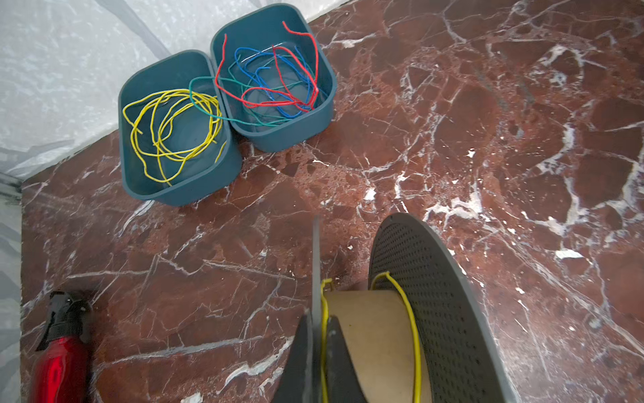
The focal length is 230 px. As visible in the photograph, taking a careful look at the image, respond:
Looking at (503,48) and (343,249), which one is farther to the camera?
(503,48)

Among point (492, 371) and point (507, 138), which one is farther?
point (507, 138)

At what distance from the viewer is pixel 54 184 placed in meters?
0.422

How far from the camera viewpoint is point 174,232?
1.163 ft

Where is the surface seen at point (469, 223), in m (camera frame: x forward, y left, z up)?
(0.300, -0.197, -0.028)

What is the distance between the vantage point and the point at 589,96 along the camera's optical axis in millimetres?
335

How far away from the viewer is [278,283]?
30.7 centimetres

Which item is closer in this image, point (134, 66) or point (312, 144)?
point (312, 144)

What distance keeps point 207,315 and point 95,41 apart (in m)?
0.449

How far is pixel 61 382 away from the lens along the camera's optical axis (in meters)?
0.270

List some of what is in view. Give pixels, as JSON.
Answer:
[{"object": "core", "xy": [366, 331]}]

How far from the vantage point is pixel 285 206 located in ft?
1.125

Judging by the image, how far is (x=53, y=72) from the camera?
1.221ft

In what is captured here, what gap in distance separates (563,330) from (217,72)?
0.554 meters

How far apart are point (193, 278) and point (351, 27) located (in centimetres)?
50.9

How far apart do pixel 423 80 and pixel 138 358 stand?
1.895 ft

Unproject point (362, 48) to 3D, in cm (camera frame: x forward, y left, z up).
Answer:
(42.7, -7.8, 26.9)

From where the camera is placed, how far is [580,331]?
9.73 inches
